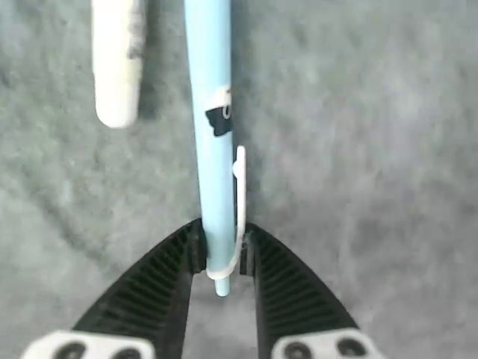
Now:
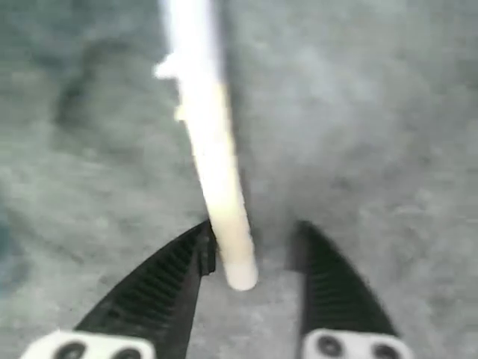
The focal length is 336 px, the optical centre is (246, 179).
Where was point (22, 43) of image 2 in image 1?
out of view
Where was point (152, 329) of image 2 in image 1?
on the gripper
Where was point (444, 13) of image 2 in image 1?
out of view
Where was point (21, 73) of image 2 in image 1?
out of view
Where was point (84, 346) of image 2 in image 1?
on the gripper
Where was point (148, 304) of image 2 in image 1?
on the gripper
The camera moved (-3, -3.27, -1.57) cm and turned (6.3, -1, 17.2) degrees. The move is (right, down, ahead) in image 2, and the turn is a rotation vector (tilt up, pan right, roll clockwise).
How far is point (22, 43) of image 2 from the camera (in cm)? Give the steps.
Same point in image 1: out of view, so can't triangulate
Depth ~ 9.3 cm
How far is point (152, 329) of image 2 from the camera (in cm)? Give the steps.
Same point in image 1: it moves with the camera, so can't triangulate
Depth ~ 8.1 cm
